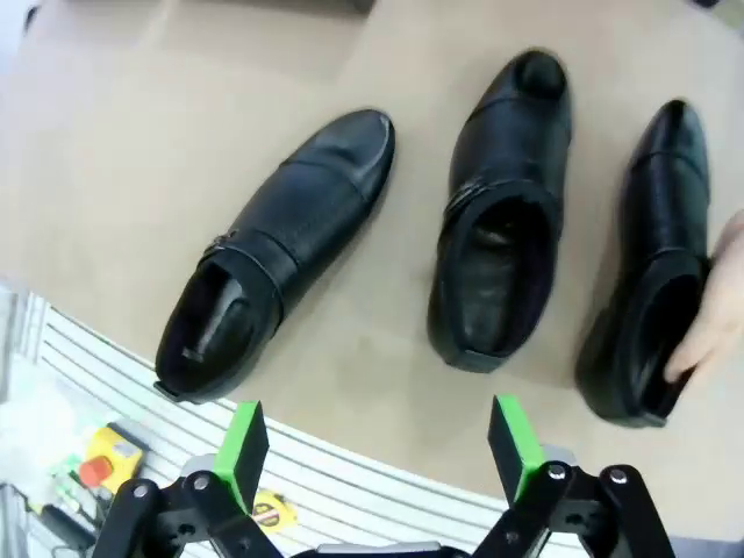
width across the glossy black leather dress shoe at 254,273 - 7.2 centimetres
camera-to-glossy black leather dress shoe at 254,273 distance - 26.3 centimetres
